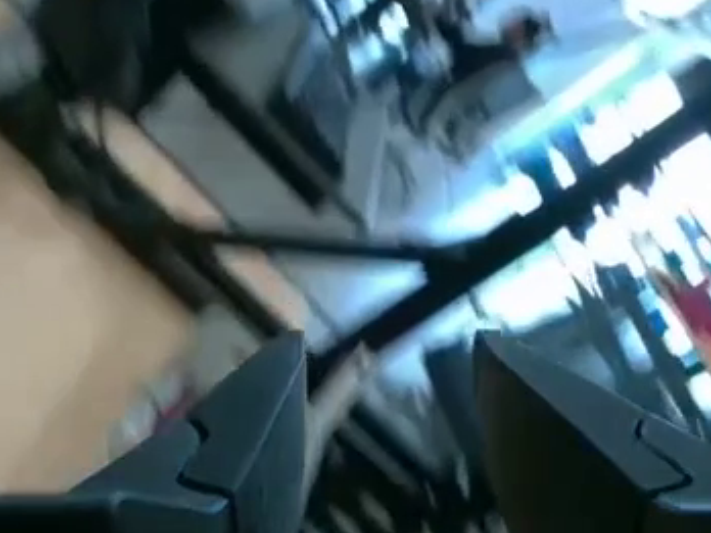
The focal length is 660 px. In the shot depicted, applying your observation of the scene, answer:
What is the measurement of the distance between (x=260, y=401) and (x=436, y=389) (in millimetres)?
2283

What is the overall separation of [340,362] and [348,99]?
62.9 centimetres

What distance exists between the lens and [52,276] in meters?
0.517

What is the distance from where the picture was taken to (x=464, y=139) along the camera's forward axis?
4200 millimetres

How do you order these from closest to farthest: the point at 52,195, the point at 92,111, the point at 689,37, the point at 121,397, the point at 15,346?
1. the point at 15,346
2. the point at 121,397
3. the point at 52,195
4. the point at 92,111
5. the point at 689,37

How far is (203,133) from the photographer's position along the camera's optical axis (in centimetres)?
88.7

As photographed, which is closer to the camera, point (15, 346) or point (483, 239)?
point (15, 346)

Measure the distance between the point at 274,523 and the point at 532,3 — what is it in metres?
4.329

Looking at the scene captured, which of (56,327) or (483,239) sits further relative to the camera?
(483,239)

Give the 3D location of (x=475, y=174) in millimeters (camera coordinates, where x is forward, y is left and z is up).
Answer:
(4247, -757, 590)

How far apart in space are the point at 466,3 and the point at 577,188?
366.8cm

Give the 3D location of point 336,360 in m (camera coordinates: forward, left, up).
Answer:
(0.650, 0.020, -0.091)

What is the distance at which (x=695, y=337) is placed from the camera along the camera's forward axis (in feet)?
12.879

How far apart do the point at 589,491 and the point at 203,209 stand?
71.6 centimetres

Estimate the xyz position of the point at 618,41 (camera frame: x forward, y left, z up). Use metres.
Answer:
(4.006, -1.585, 1.363)

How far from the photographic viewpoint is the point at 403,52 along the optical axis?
12.868ft

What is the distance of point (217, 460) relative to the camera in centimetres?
6.4

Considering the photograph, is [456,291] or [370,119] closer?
[456,291]

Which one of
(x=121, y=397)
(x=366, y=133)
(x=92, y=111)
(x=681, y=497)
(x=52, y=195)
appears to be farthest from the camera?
(x=366, y=133)

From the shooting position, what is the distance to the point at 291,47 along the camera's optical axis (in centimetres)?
114.0

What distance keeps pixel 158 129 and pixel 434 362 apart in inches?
68.06

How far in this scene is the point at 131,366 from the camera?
531 millimetres

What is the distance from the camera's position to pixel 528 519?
0.283 ft
